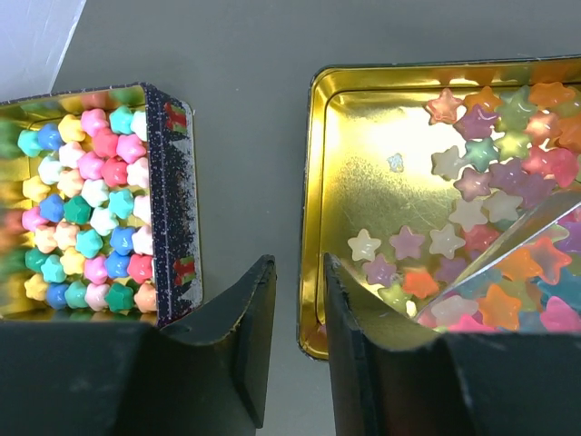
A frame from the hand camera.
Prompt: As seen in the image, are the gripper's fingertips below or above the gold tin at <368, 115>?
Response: Below

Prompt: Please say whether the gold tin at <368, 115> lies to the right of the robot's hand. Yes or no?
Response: Yes

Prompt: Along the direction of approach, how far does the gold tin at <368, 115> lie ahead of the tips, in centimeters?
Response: 12.5

